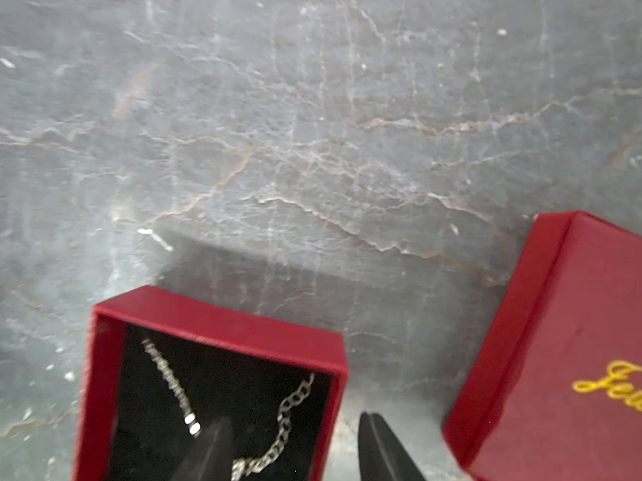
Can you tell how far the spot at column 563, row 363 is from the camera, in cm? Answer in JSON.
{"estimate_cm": 11}
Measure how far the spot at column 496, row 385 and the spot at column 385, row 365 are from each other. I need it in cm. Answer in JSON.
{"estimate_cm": 4}
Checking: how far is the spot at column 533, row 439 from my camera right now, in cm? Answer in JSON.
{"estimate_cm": 11}
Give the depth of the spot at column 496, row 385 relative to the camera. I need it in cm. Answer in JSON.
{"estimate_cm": 11}
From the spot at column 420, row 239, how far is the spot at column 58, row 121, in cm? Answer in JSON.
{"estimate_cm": 15}
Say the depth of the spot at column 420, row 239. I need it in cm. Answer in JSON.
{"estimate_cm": 13}
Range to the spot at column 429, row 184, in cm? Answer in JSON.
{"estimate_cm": 13}
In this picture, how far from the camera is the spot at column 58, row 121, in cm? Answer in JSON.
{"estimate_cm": 13}
